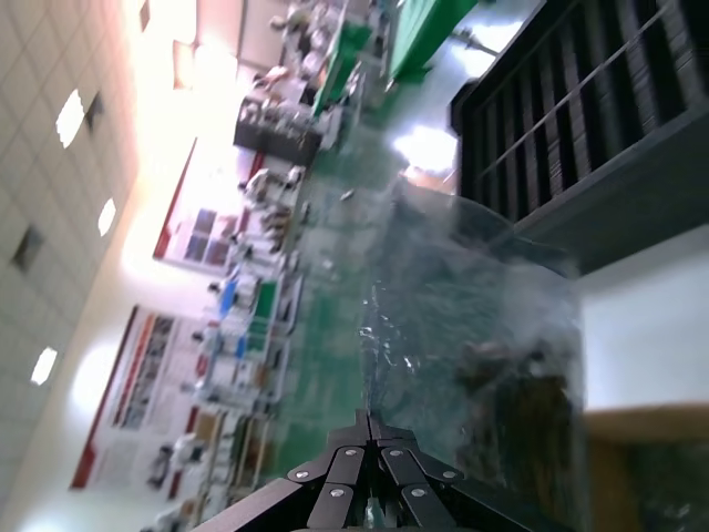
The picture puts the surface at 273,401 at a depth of 6.61 meters.
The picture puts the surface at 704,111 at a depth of 0.32 meters.
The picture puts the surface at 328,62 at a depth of 5.58 meters.
